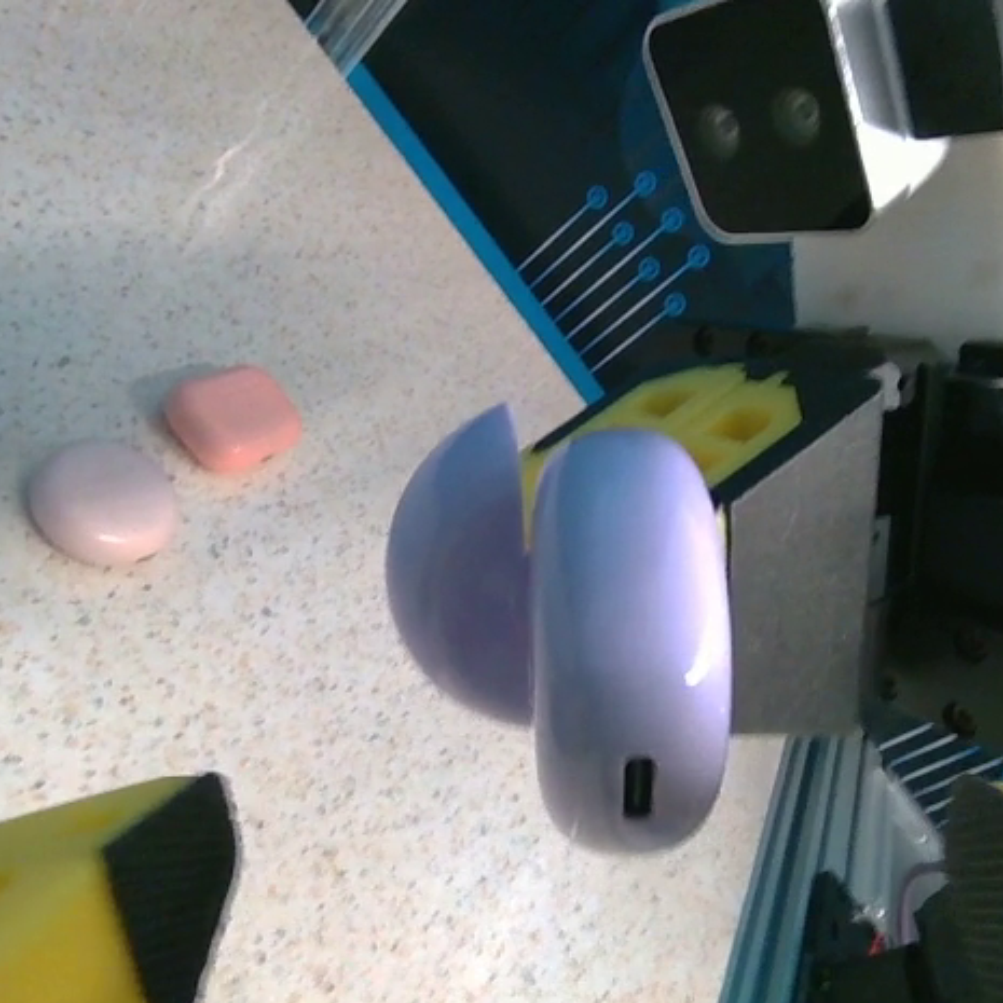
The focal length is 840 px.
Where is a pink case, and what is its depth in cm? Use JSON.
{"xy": [236, 419], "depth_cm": 36.0}
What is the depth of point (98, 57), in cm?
45.4
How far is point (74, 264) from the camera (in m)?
0.365
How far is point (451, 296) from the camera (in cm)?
61.3
